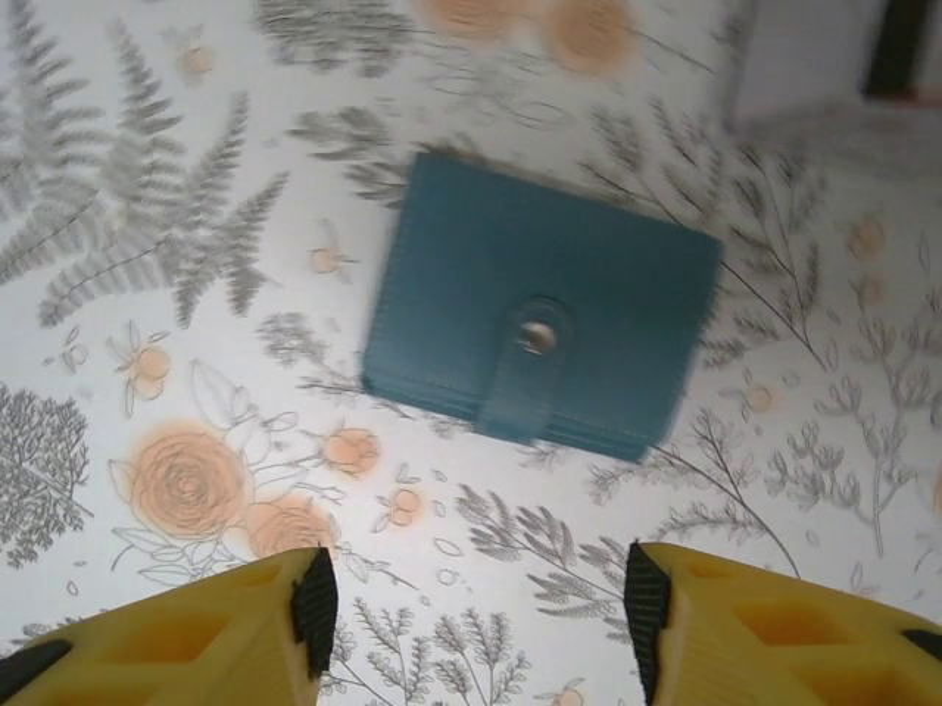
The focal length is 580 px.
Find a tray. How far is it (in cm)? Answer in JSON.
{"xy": [801, 59], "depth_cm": 17.6}
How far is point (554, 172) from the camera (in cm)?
19.2
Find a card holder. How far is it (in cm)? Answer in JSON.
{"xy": [589, 294], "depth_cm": 18.2}
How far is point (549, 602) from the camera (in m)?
0.210
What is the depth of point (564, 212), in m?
0.180
